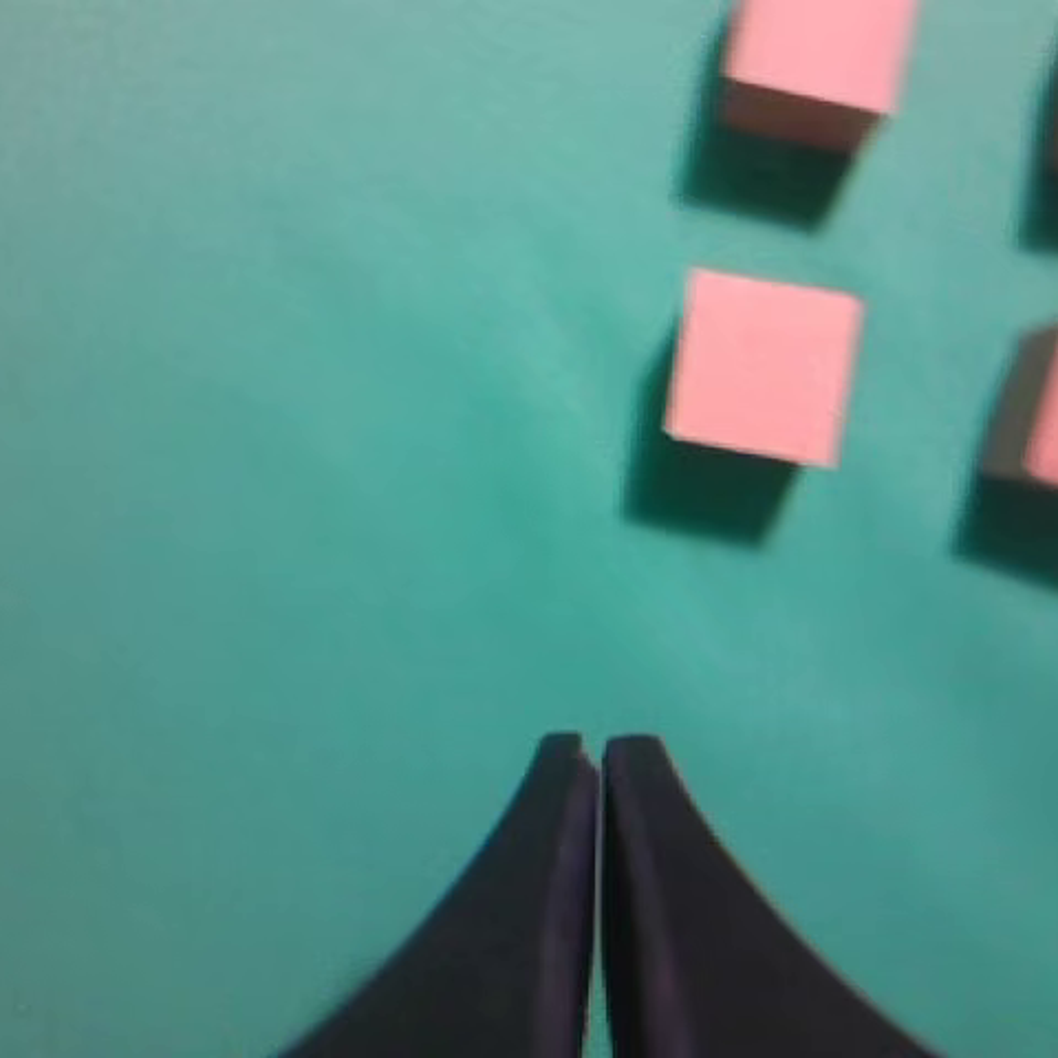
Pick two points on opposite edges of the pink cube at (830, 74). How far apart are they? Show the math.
True size ~ 3.1 cm
Opposite edges: (724, 74), (900, 74)
Apparent size = 900 - 724 = 176 px
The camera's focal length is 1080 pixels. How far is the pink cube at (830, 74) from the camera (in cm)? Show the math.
Depth = focal length * true size / apparent size = 1080 * 3.1 / 176 = 19.0 cm
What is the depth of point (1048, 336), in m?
0.204
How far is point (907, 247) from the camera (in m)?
0.222
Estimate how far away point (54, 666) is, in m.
0.230
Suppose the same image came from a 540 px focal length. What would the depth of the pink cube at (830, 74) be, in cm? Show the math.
Depth = focal length * true size / apparent size = 540 * 3.1 / 176 = 9.5 cm
